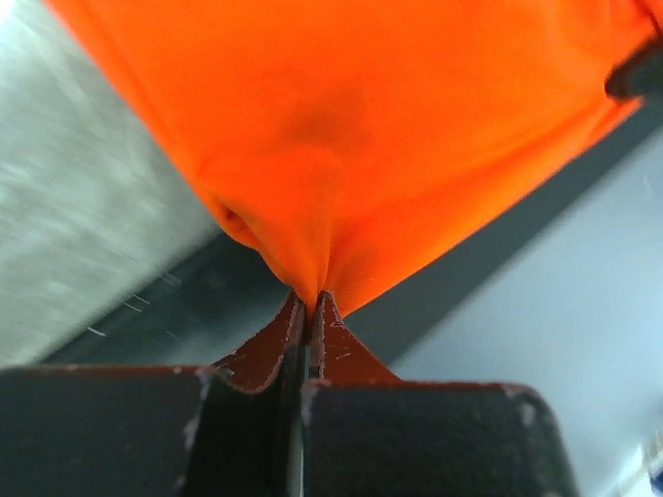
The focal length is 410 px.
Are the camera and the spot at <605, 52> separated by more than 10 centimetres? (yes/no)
yes
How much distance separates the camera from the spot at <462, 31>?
14.7 centimetres
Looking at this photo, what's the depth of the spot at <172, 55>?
12.5 centimetres
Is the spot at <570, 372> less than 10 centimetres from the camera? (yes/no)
no
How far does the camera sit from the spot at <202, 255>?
15.9 centimetres
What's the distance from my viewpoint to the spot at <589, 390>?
35.1 centimetres
